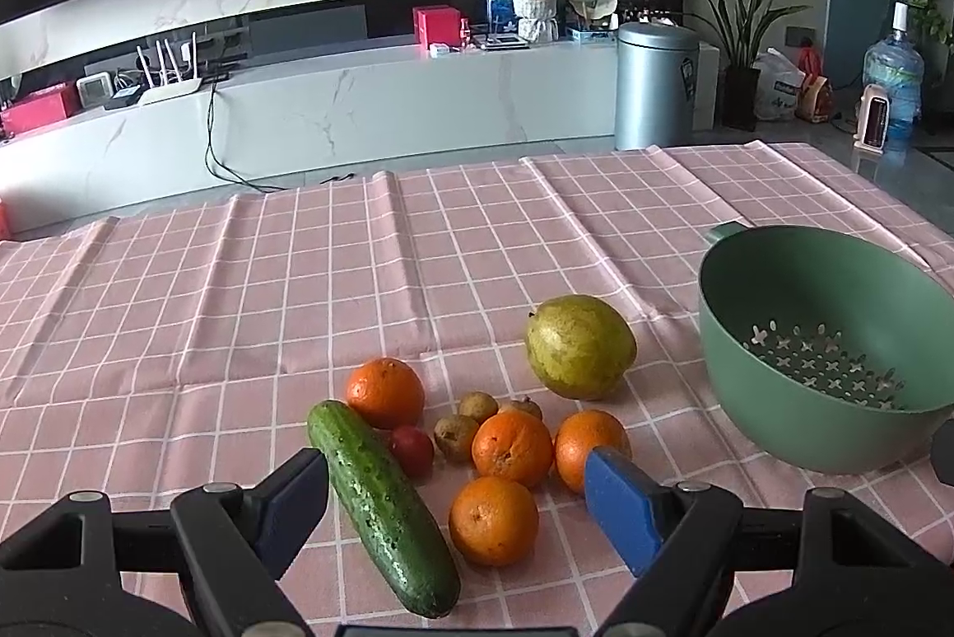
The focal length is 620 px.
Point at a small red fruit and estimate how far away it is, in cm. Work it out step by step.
Location: (412, 451)
Edges: (401, 426), (427, 478)
Size in the image = √((427 − 401)² + (478 − 426)²) = 58 px
Physical size ≈ 3.3 cm
Distance from the camera = focal length × physical size ÷ size in the image = 620 × 3.3 ÷ 58 = 35.3 cm
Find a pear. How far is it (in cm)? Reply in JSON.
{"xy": [581, 346], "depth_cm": 35.4}
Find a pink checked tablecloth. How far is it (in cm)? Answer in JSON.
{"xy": [141, 332], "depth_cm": 47.4}
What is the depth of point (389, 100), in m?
1.760
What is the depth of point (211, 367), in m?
0.427
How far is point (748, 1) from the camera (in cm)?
193.8
